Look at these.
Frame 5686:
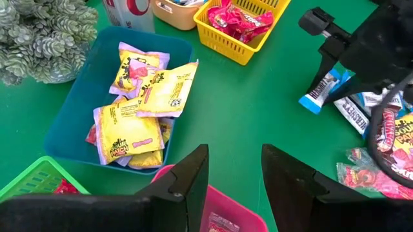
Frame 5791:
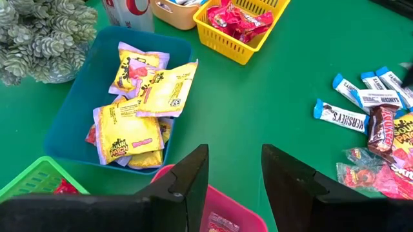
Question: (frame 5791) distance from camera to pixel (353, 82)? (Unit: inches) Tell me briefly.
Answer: I'd say 14.8 inches.

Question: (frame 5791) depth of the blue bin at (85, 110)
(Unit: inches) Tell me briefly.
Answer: Estimated at 10.5 inches.

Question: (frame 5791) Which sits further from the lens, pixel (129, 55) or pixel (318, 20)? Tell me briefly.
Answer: Pixel (318, 20).

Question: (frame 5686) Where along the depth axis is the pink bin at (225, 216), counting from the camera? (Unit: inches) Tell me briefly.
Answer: Roughly 9.7 inches from the viewpoint.

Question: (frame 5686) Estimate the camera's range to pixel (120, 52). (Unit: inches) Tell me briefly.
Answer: It's 11.7 inches away.

